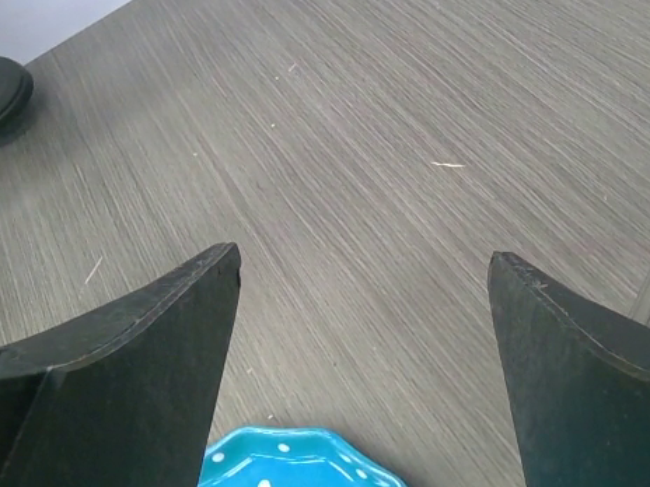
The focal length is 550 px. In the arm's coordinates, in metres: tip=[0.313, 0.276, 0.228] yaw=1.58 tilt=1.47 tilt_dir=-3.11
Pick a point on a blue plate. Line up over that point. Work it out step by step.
Blue plate: at (268, 482)
Going straight down, the gripper lands at: (442, 426)
Offset right in the image ~ -0.102 m
Offset up in the image ~ -0.028 m
Image right, in the arm's axes = (cos(yaw), sin(yaw)) = (cos(1.58), sin(1.58)) = (-0.009, 1.000)
Image up, in the arm's axes = (-sin(yaw), cos(yaw)) = (-1.000, -0.009)
Move = offset right * image right + offset up * image up = -0.102 * (-0.009, 1.000) + (-0.028) * (-1.000, -0.009) = (0.029, -0.102) m
Target = tip + move = (0.313, 0.276) + (0.029, -0.102) = (0.342, 0.174) m
Distance to move = sqrt(0.029**2 + (-0.102)**2) = 0.106 m
Lined up to begin with (within 0.02 m)? 0.106 >= 0.02, so no
